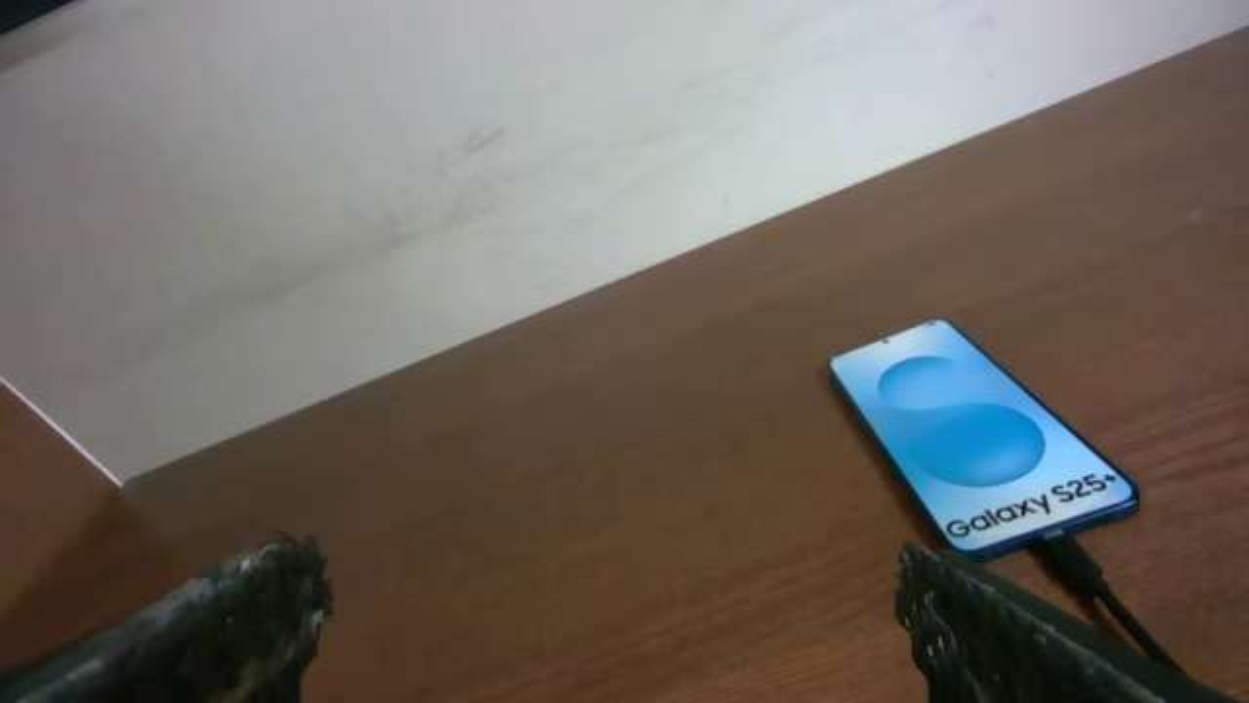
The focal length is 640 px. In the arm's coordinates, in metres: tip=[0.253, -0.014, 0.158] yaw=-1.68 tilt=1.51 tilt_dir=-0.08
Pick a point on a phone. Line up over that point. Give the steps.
Phone: at (1007, 479)
Going straight down, the gripper lands: below the picture
Offset right in the picture ≈ 0.115 m
Offset up in the picture ≈ 0.145 m
Picture right, in the arm's axes = (cos(yaw), sin(yaw)) = (cos(-1.68), sin(-1.68)) = (-0.109, -0.994)
Picture up, in the arm's axes = (-sin(yaw), cos(yaw)) = (0.994, -0.109)
Move = offset right * picture right + offset up * picture up = 0.115 * (-0.109, -0.994) + 0.145 * (0.994, -0.109) = (0.132, -0.130) m
Target = tip + move = (0.253, -0.014) + (0.132, -0.130) = (0.385, -0.144) m
Distance to move = sqrt(0.132^2 + (-0.130)^2) = 0.185 m
Lined up before moving (within 0.02 m)? 0.185 >= 0.02, so no
